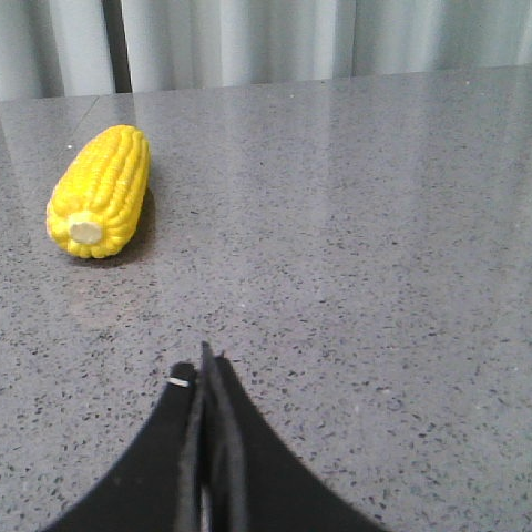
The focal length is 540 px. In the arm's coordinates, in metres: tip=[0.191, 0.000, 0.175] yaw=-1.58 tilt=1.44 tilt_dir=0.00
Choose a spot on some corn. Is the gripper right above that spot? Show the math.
Corn: at (99, 190)
Going straight down, the gripper lands: below the picture
Gap right in the picture: about -0.058 m
Gap up in the picture: about 0.187 m
Picture right, in the arm's axes = (cos(yaw), sin(yaw)) = (cos(-1.58), sin(-1.58)) = (-0.009, -1.000)
Picture up, in the arm's axes = (-sin(yaw), cos(yaw)) = (1.000, -0.009)
Move = gap right * picture right + gap up * picture up = -0.058 * (-0.009, -1.000) + 0.187 * (1.000, -0.009) = (0.188, 0.056) m
Goal = tip + move = (0.191, 0.000) + (0.188, 0.056) = (0.379, 0.056) m
Distance to move = sqrt(0.188^2 + 0.056^2) = 0.196 m
Lined up (within 0.02 m)? 0.196 >= 0.02, so no
